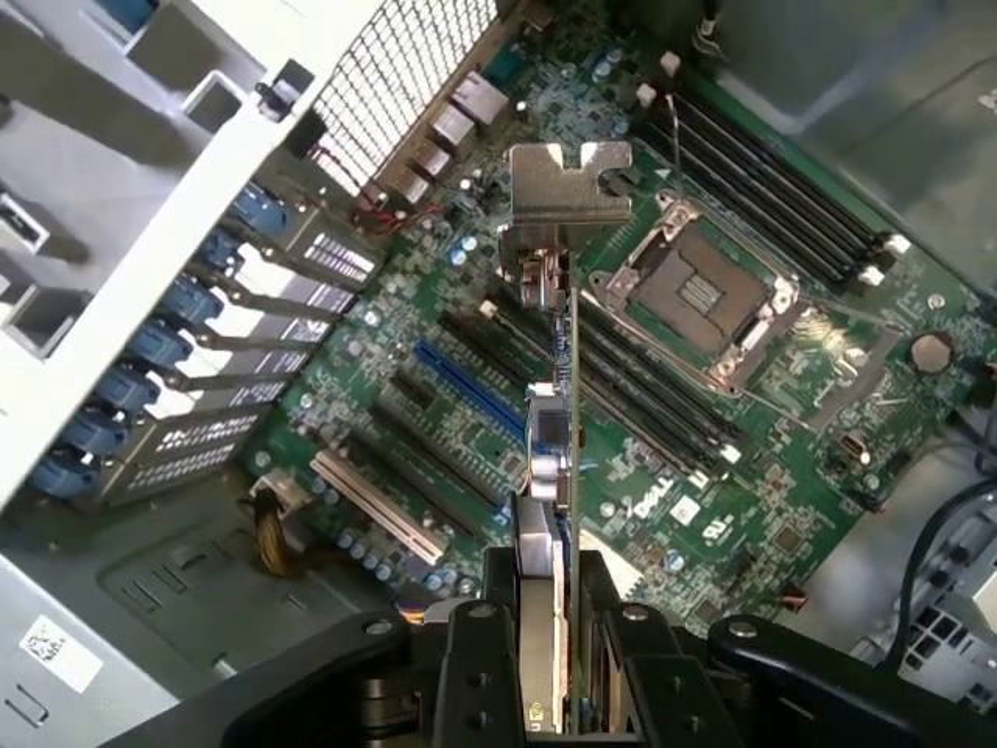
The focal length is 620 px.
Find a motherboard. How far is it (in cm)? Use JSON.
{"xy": [781, 351], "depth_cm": 32.2}
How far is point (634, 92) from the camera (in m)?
0.323
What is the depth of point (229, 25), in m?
0.356
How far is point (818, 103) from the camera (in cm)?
28.4
